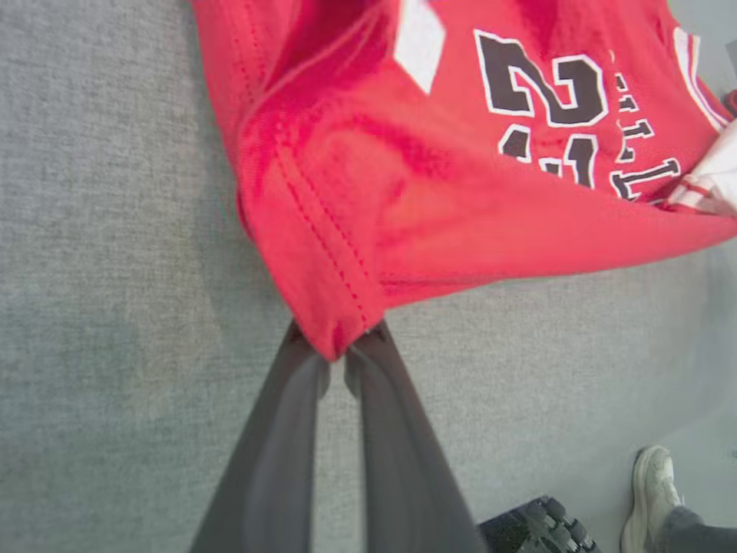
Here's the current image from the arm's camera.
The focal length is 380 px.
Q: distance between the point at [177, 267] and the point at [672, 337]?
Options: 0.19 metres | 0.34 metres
0.34 metres
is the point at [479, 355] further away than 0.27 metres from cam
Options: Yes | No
No
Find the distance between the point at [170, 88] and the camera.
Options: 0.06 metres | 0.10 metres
0.10 metres
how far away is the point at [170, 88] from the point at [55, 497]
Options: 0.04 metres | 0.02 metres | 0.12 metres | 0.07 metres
0.12 metres
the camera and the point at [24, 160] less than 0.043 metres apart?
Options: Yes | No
No
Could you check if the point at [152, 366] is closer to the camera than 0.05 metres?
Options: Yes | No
No
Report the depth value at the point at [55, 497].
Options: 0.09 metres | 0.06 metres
0.09 metres
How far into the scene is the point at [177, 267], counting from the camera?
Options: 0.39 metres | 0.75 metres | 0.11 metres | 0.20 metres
0.11 metres
